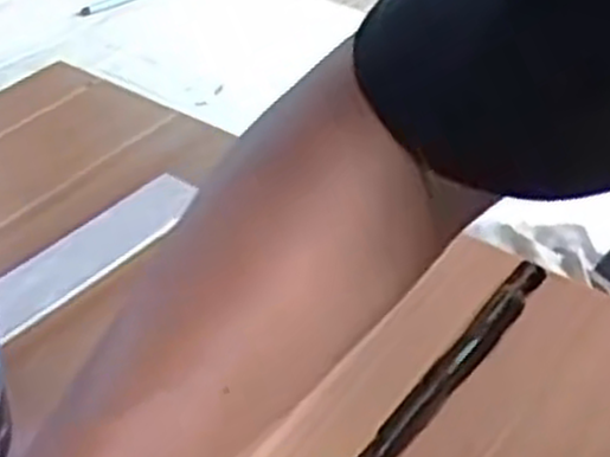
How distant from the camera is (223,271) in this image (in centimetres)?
33.9

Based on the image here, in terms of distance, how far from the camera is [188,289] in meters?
0.344

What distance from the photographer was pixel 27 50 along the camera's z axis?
3.679ft

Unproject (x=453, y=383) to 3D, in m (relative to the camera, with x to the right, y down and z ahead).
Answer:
(0.090, 0.095, 0.582)

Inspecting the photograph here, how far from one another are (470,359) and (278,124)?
0.936ft

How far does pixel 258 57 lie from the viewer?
3.888ft

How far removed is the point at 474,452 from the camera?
0.537 m

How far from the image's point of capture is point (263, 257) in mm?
335

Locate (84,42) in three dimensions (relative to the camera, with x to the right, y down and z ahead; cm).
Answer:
(-27.5, -23.2, 115.9)

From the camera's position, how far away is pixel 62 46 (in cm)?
114.8

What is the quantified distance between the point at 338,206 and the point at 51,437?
13.3 cm

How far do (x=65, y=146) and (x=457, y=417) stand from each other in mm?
406

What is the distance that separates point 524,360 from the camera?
1.992 feet

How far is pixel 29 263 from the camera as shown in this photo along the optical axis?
0.628 m

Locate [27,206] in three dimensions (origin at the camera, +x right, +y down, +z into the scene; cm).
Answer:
(-21.2, -1.7, 70.0)

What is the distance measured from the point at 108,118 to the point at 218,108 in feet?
0.922
